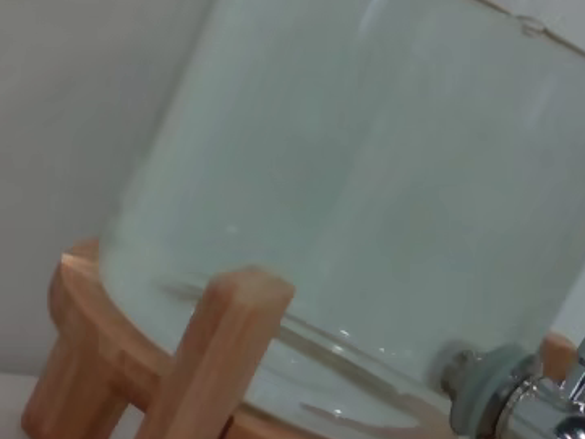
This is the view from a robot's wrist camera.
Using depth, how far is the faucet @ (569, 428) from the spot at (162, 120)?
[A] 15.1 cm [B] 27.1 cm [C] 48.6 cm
A
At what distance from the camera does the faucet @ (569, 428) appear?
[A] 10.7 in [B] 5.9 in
A
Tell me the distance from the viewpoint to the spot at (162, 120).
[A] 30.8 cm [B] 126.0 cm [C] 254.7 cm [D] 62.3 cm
A
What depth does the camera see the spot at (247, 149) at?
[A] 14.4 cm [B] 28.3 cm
B
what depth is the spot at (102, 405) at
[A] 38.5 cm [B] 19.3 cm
A
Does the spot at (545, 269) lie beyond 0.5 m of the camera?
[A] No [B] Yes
A
